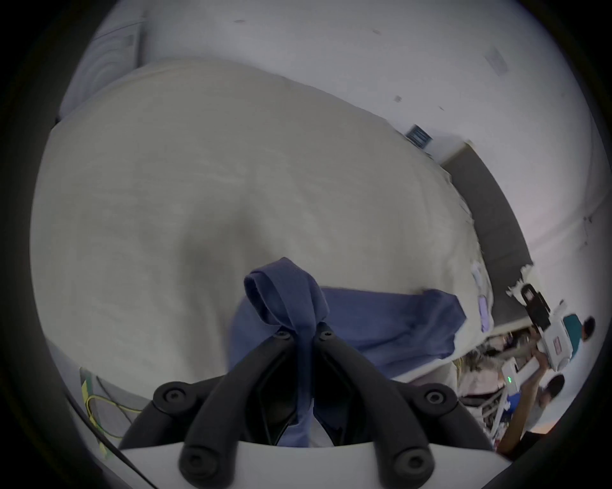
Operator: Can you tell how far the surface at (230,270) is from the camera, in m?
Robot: 0.222 meters
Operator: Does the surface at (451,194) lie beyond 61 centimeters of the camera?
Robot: Yes
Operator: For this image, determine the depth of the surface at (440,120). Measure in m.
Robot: 0.770 meters
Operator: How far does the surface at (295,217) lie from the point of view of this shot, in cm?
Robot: 29.6 centimeters
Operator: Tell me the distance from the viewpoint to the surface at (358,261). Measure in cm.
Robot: 32.0 centimeters
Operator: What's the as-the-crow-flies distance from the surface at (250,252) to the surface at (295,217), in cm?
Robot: 9.8 centimeters
